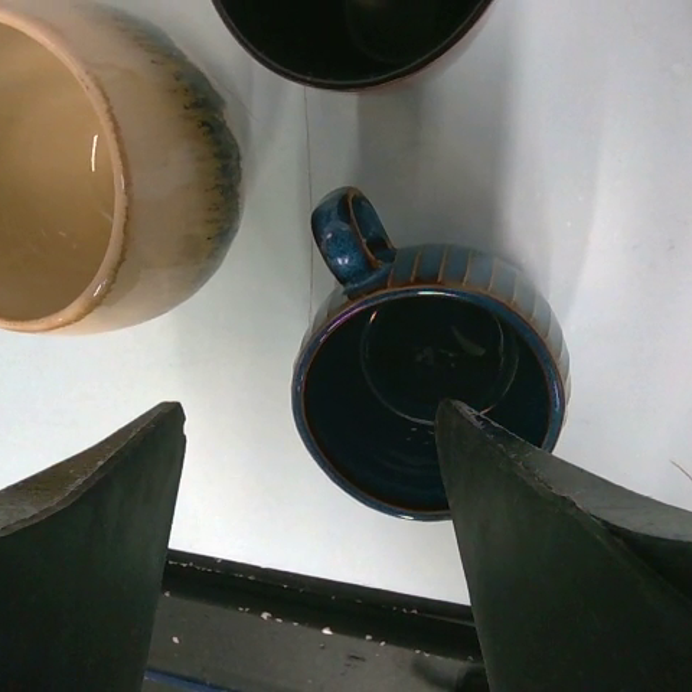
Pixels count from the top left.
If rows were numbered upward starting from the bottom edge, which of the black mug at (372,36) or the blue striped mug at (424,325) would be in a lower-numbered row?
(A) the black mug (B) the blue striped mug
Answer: B
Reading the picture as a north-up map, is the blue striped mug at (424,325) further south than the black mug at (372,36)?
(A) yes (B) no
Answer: A
